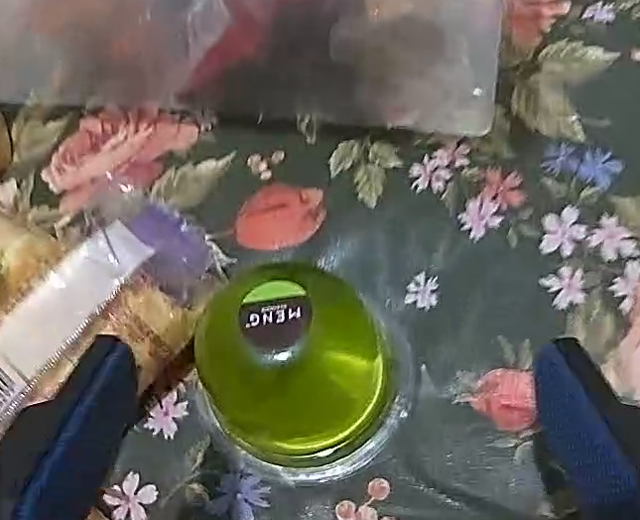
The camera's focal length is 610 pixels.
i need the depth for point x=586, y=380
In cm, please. 9.7 centimeters from the camera.
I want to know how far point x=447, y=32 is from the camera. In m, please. 0.156 meters or so.
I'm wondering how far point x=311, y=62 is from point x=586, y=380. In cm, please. I'd say 12.7 centimeters.
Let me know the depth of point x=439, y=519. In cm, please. Its depth is about 13.6 centimeters.
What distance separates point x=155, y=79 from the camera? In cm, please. 21.1 centimeters, roughly.
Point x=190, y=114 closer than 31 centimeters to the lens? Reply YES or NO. YES
